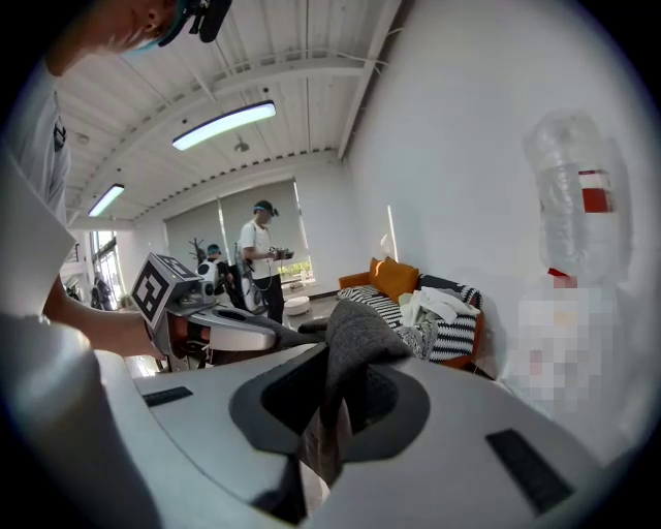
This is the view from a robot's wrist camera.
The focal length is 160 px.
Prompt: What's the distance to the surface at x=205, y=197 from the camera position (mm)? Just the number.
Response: 2593

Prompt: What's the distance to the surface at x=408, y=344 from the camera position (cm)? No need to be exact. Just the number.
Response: 63

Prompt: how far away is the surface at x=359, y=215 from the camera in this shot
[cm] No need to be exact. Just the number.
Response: 270

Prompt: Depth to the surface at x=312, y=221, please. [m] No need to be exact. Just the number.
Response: 2.89

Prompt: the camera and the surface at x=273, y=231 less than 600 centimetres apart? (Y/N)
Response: Y.

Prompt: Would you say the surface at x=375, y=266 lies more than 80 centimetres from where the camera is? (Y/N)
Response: Y.

